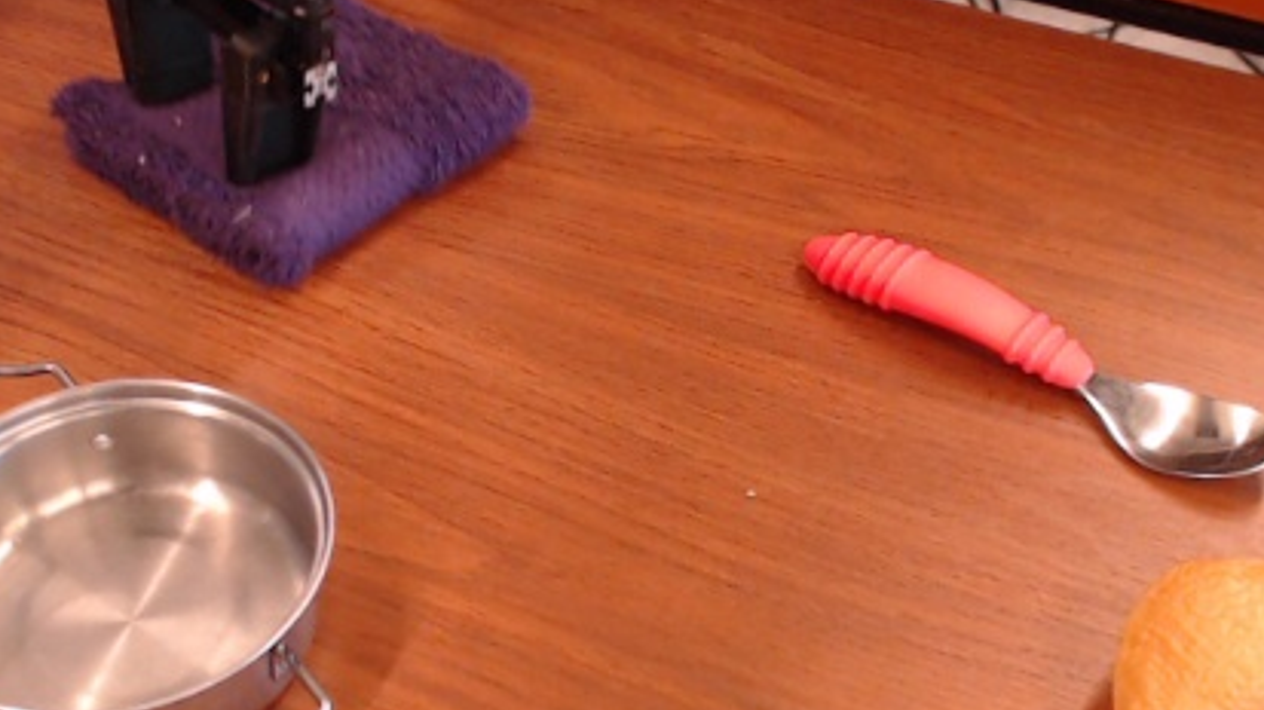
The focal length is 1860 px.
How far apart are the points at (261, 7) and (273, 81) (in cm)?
1.9
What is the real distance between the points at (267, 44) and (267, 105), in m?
0.02
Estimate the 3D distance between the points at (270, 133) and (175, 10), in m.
0.06
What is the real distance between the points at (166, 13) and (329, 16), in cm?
7.2
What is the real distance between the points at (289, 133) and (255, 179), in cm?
1.7
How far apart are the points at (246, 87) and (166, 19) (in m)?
0.06
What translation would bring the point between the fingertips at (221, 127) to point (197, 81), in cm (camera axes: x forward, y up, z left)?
1.8, 1.7, 1.1
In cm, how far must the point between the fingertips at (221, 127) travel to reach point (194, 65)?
2.8
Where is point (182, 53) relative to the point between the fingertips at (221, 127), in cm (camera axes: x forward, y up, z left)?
0.9, 2.3, 1.4
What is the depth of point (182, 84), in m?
0.56
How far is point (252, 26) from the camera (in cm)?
49.3
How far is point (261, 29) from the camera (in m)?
0.49
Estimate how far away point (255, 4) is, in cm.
51.0
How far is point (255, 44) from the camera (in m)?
0.49
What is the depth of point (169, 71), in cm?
55.7
